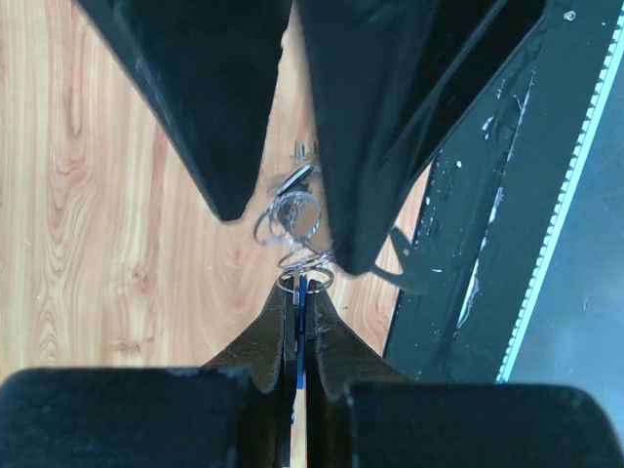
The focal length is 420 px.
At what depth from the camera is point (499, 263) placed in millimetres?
412

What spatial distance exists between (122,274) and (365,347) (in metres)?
0.432

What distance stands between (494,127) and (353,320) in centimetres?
23.3

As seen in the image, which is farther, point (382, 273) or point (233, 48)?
point (382, 273)

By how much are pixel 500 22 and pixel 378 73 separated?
0.158 feet

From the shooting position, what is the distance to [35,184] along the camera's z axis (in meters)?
0.445

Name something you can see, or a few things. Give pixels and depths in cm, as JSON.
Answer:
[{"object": "thin blue key", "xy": [300, 327], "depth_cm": 10.2}]

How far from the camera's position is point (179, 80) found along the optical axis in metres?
0.097

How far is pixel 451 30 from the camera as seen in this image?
81mm

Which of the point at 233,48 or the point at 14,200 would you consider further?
the point at 14,200

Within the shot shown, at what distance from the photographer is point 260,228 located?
43.2cm

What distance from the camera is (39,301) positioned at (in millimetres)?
478

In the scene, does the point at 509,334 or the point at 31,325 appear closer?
the point at 509,334

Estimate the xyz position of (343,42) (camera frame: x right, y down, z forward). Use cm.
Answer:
(0.5, -2.8, 6.1)

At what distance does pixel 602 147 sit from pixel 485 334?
205 millimetres

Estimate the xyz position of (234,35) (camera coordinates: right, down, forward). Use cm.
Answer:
(-1.9, -4.9, 10.5)

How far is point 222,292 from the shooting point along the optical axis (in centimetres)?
45.3

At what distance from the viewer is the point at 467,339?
0.433m
